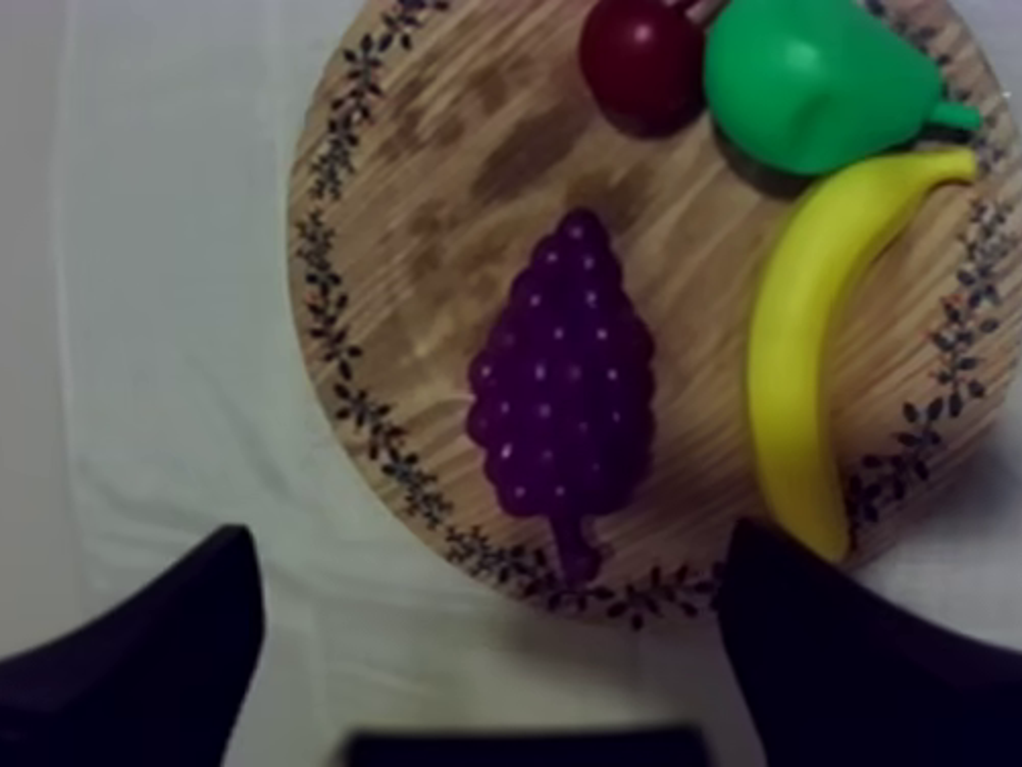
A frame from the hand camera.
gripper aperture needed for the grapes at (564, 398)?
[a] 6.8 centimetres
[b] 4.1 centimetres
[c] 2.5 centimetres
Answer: [a]
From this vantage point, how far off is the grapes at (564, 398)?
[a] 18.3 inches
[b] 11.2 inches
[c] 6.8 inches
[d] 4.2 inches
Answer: [b]
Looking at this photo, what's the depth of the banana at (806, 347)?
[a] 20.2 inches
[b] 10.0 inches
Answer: [b]
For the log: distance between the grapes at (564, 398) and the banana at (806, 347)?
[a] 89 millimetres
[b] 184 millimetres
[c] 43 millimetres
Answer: [a]
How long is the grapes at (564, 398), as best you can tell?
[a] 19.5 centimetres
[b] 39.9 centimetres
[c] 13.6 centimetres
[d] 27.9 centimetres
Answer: [c]
